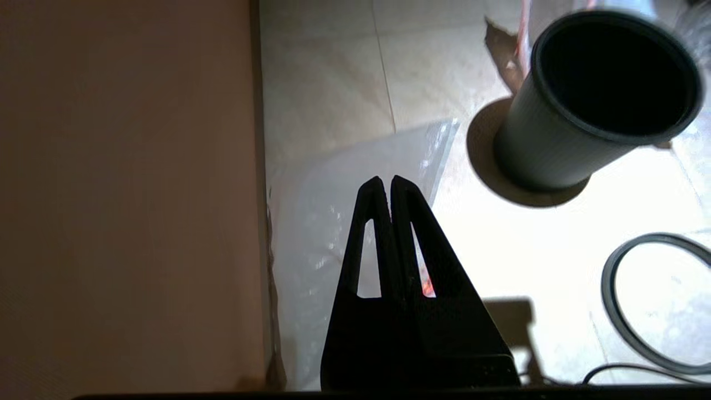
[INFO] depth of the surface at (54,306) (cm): 19.4
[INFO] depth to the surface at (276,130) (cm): 85.0
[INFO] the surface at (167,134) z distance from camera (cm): 34.5
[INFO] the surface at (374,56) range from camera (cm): 94.0
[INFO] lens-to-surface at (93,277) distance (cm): 22.0
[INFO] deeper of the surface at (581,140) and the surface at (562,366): surface at (562,366)
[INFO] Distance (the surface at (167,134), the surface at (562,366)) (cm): 74.1
